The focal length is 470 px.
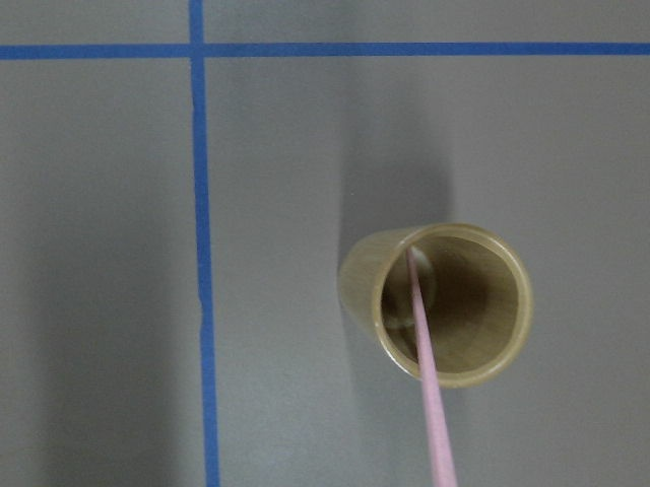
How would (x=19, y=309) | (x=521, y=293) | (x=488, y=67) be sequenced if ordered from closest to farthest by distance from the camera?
(x=521, y=293), (x=19, y=309), (x=488, y=67)

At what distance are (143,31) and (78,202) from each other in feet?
0.431

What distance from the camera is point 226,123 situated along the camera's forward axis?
13.53 inches

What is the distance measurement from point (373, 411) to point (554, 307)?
0.162 metres

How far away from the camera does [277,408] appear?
0.349 m

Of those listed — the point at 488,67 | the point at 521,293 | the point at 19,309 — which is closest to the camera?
the point at 521,293

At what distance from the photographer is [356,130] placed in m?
0.352

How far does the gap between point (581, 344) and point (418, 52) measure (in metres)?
0.260

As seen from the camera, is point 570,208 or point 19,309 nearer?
point 19,309

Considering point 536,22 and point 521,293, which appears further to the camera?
point 536,22

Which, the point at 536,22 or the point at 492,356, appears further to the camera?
the point at 536,22

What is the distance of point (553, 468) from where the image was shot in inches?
14.49

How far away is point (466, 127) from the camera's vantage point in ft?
1.177

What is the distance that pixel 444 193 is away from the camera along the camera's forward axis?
0.358 m

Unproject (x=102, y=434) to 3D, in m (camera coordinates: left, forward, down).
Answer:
(0.161, 0.337, 0.139)

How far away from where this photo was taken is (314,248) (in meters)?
0.350

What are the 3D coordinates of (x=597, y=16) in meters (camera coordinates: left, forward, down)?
(-0.213, 0.366, -0.177)

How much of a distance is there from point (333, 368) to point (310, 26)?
0.256 metres

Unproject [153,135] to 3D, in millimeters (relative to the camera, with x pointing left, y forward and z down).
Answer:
(124, 339, -77)

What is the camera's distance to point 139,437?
0.340m

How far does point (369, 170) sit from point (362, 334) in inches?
4.86

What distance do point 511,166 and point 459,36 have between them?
10.8cm

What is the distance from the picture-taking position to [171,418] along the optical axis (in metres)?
0.342
